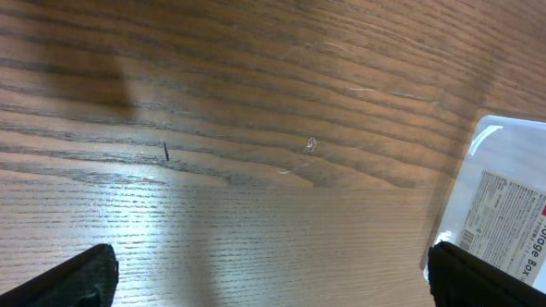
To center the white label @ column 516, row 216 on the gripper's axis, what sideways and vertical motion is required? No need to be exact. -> Right: 16 cm, down: 6 cm
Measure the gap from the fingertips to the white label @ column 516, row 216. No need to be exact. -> About 19 cm
